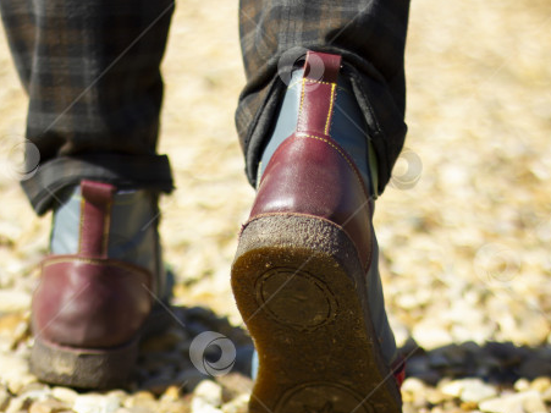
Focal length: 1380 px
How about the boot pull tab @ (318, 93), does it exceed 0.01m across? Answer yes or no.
Yes.
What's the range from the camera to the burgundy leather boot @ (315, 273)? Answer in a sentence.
The burgundy leather boot @ (315, 273) has a depth from the camera of 0.845m.
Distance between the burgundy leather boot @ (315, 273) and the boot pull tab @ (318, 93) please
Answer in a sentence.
A string stretched from the burgundy leather boot @ (315, 273) to the boot pull tab @ (318, 93) would measure 0.130m.
